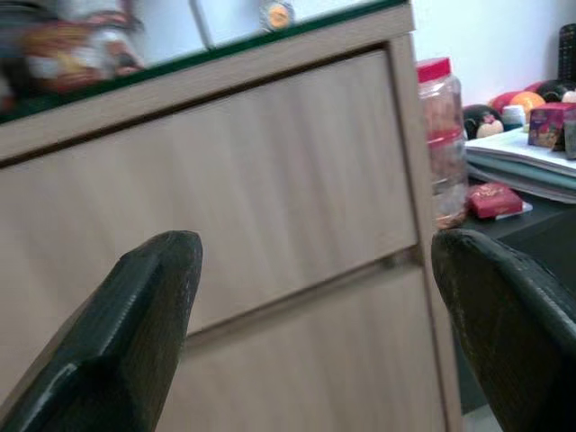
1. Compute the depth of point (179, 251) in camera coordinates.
Around 3.3 inches.
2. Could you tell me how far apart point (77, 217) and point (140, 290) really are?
Around 7.2 inches.
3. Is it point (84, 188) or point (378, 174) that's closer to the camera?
Point (84, 188).
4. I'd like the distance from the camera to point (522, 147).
Around 26.9 inches.
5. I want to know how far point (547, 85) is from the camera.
Around 35.5 inches.
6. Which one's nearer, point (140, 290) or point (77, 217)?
Point (140, 290).
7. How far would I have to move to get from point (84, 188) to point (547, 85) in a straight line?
Around 42.2 inches.
